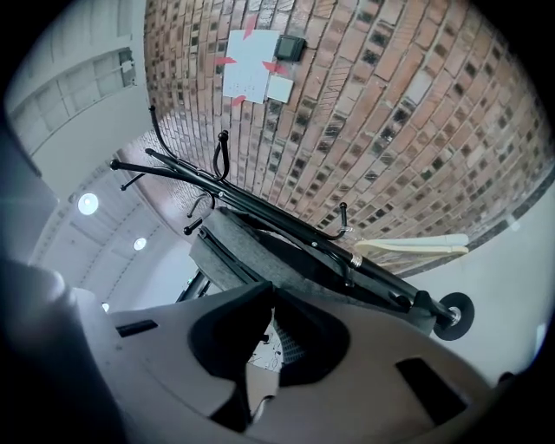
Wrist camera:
closer one (the black coat rack at (286, 222), pixel (173, 273)): The black coat rack at (286, 222).
pixel (206, 221) observed depth: 201 millimeters.
viewer distance to pixel (267, 205): 309 millimeters.
pixel (256, 201) depth (from camera): 305 millimeters.
